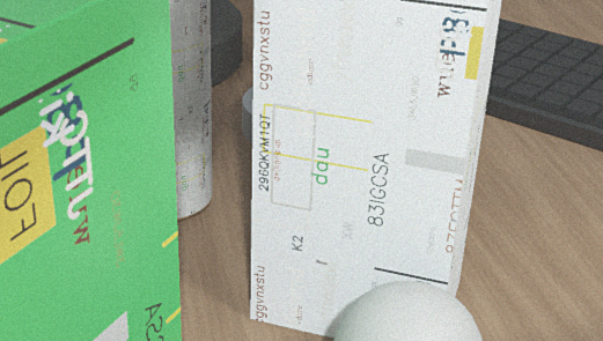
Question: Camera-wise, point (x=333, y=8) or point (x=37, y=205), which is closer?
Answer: point (x=37, y=205)

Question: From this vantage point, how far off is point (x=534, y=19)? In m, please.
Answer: 0.759 m

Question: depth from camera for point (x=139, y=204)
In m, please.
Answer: 0.291 m

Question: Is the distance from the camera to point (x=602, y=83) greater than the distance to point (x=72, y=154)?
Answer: yes

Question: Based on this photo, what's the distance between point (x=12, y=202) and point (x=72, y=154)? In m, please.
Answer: 0.024 m

